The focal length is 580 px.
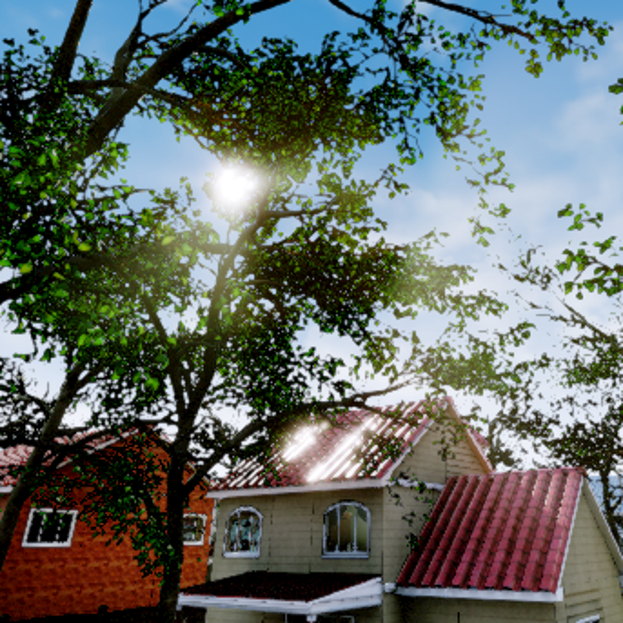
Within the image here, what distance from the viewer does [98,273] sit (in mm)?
21139

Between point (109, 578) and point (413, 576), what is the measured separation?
55.0 ft

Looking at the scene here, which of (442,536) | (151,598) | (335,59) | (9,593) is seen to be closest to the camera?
(335,59)

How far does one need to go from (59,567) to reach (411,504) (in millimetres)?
16525

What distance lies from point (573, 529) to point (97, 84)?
63.0ft

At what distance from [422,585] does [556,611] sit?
4.06m

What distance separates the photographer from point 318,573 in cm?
2075

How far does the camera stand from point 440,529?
20.3 meters

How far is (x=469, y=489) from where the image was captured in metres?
21.3

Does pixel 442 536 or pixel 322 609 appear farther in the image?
pixel 442 536

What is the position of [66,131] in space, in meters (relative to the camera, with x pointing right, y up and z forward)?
(-4.44, 3.43, 11.31)

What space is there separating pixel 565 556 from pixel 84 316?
14310mm

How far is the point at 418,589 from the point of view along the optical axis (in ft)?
61.3

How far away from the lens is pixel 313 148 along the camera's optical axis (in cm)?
1076

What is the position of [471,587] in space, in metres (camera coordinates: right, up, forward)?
(4.82, -7.89, 17.67)

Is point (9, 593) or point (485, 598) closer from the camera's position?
point (485, 598)

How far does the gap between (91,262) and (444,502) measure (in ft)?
46.9

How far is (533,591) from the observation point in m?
16.2

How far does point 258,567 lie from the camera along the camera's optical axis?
22.7m

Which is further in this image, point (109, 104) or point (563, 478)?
point (563, 478)

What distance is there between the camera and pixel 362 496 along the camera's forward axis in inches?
800

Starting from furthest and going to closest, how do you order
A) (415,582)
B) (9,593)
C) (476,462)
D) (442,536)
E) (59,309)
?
(9,593), (476,462), (442,536), (415,582), (59,309)

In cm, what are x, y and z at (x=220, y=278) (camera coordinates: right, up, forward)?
(-198, 86, 1407)
